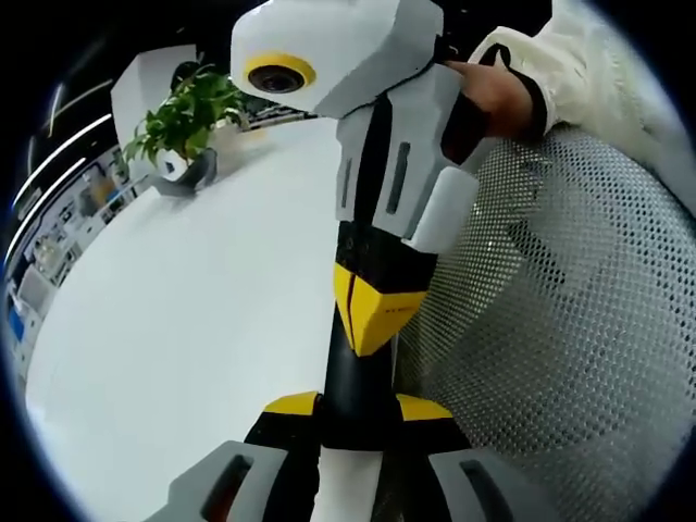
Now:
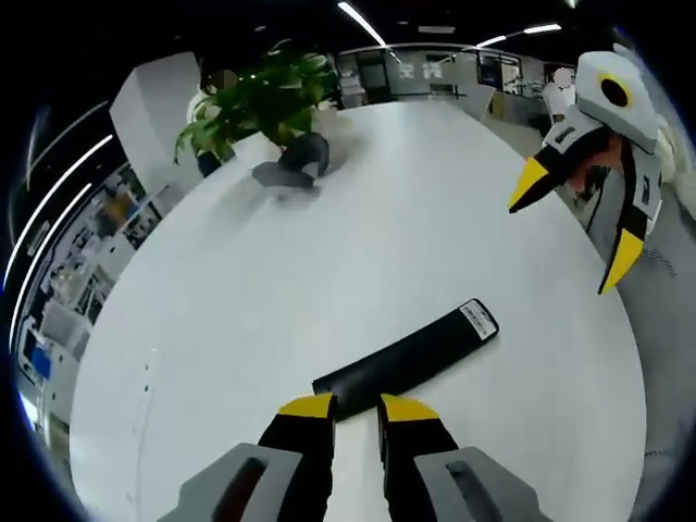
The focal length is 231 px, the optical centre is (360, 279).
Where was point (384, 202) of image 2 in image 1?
[215, 208]
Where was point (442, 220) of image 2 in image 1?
[232, 221]
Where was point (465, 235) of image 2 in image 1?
[234, 234]
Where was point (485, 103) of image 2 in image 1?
hidden
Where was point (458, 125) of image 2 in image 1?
hidden
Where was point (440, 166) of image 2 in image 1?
[291, 173]
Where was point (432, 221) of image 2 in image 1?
[225, 223]
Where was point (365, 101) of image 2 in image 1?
hidden
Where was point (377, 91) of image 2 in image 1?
hidden
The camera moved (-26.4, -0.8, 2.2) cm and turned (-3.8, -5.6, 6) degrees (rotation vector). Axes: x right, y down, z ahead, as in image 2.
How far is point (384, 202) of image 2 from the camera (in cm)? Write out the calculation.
Match in image 1: (215, 208)
Lens distortion: too large to triangulate
Depth by eye ≈ 31.8 cm
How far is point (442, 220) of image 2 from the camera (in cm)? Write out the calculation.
Match in image 1: (232, 221)
Lens distortion: too large to triangulate
Depth by eye ≈ 27.0 cm
